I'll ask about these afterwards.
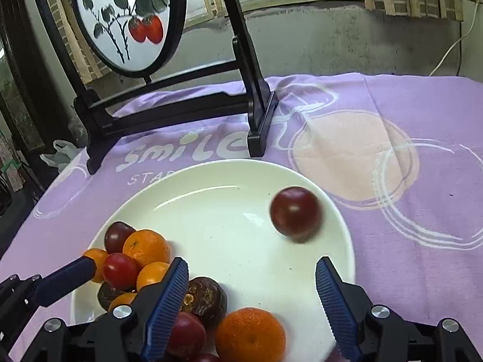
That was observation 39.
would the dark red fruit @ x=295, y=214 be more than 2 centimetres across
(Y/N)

Y

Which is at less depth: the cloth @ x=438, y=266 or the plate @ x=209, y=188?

cloth

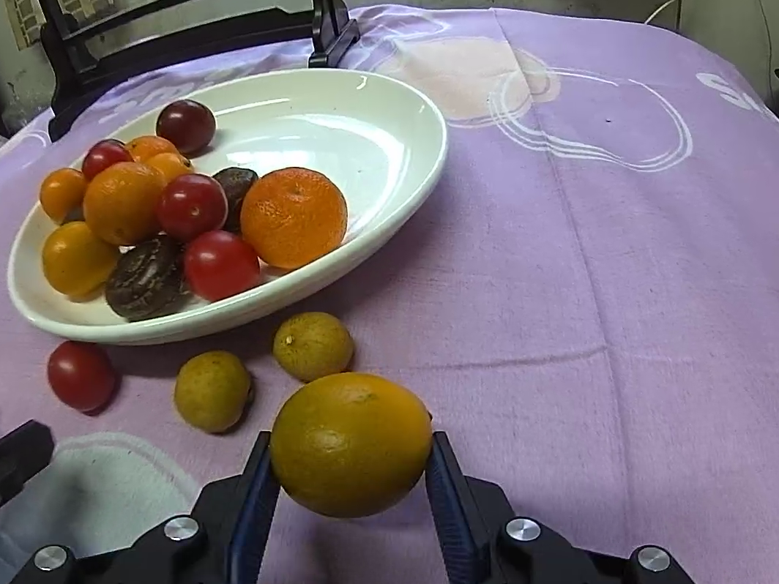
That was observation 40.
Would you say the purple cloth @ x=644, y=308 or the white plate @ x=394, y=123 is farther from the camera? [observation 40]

white plate

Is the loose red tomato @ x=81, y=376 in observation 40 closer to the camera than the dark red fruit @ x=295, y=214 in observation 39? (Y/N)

Y

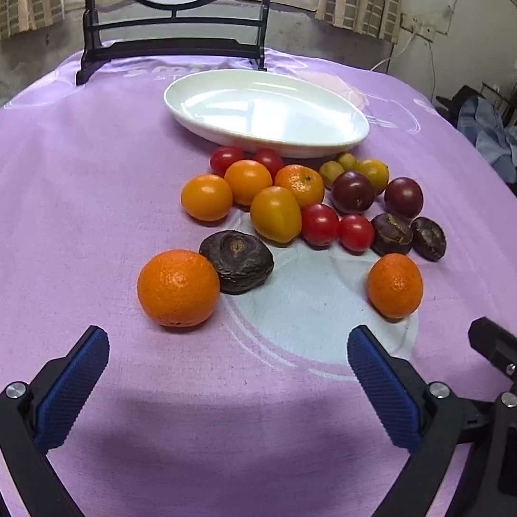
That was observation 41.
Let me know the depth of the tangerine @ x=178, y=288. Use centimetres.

14.2

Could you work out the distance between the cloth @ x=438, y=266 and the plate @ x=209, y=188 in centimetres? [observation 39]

23.5

